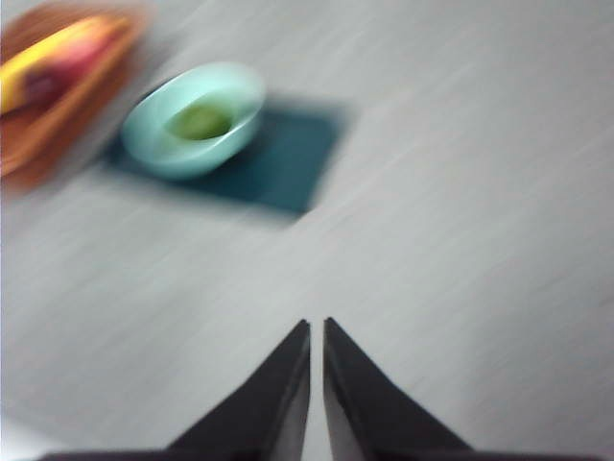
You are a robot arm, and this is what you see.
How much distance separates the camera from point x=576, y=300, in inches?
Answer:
14.8 inches
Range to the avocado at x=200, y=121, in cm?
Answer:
46.3 centimetres
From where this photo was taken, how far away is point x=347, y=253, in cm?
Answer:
41.9 centimetres
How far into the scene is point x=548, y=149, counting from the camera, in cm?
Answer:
47.7 centimetres
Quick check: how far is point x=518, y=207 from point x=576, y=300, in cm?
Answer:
10.4 centimetres
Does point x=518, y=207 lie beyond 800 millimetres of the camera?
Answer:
no
